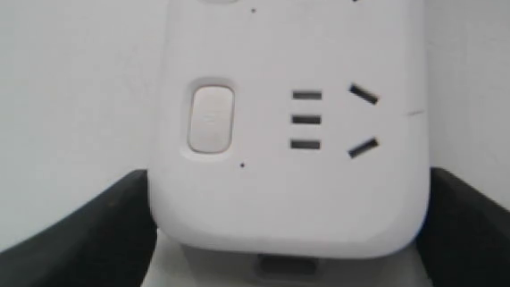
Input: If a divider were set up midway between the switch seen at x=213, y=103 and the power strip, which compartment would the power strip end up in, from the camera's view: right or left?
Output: Right
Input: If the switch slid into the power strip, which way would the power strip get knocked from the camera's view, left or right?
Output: Right
